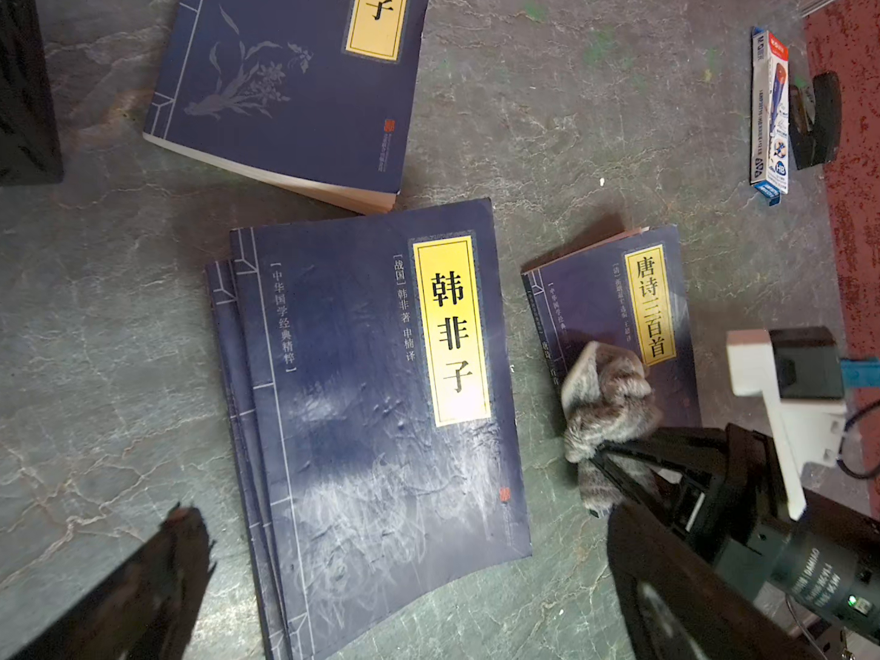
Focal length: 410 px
### In the image, does the fuzzy grey-brown cloth located at (609, 406) appear up or down from the yellow title label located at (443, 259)?
A) down
B) up
A

### If the fuzzy grey-brown cloth located at (609, 406) were picked up and set down at the yellow title label, which way would it have moved across the image: left or right?
A) left
B) right
A

### Are the robot's fingers to the left of the cover located at (371, 300)?
A) No
B) Yes
A

### To keep away from the book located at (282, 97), should the gripper head left or head right?
A) right
B) left
A

